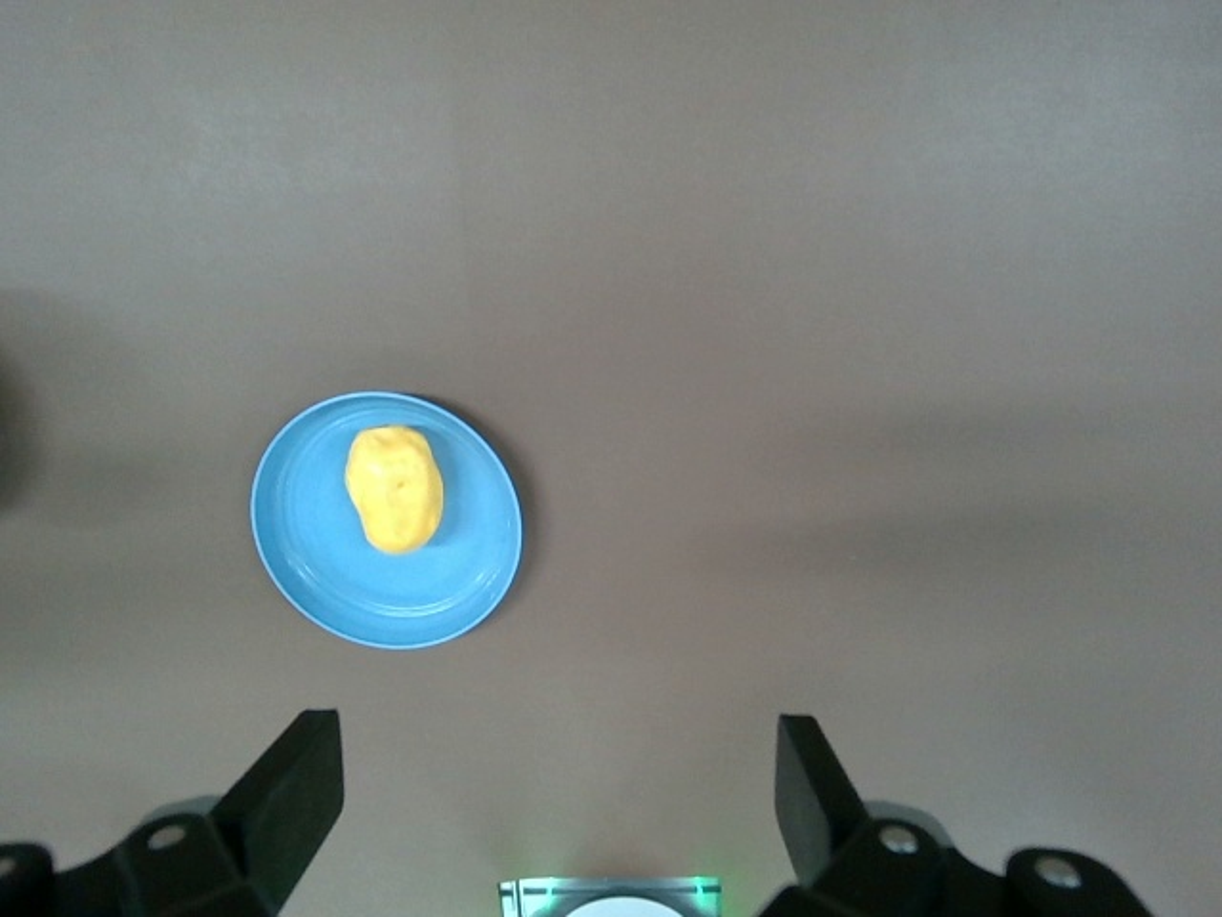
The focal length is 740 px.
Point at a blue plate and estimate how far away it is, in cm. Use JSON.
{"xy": [413, 600], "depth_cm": 57.0}
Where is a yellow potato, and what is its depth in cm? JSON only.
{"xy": [392, 476], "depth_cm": 49.5}
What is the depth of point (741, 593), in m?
0.566
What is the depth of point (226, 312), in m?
0.520
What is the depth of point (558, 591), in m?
0.570
